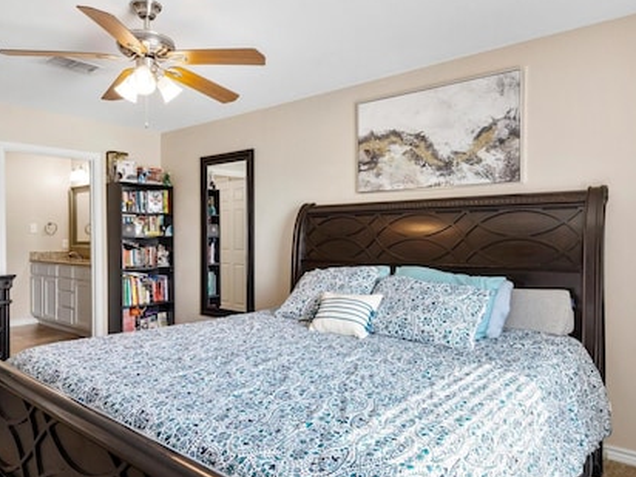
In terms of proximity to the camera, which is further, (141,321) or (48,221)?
(48,221)

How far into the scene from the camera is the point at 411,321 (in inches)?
101

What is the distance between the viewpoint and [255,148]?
441cm

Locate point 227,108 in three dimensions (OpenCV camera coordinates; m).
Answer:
(-0.84, -1.21, 4.40)

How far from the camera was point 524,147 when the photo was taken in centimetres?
292

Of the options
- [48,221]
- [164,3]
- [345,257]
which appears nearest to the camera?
[164,3]

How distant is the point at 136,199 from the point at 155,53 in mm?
2858

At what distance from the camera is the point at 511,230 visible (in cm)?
288

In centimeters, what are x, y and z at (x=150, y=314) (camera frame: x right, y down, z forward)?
(-180, 81, 509)

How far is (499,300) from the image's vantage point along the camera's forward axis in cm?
262

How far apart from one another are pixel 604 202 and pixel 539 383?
1.23 m

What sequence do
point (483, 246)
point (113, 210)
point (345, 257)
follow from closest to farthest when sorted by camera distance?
point (483, 246), point (345, 257), point (113, 210)

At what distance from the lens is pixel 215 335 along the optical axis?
8.39 feet

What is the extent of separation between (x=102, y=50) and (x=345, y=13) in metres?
1.60

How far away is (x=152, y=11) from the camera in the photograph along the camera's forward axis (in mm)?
2417

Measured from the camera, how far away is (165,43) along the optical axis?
2.35 meters

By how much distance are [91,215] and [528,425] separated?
14.6 ft

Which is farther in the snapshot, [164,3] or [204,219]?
[204,219]

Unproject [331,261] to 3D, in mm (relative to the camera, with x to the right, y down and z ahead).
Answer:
(97, 176, 3668)

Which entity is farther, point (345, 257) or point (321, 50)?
point (345, 257)

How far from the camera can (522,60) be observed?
2.93m

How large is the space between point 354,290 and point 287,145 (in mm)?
1663

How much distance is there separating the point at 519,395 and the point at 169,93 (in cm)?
219
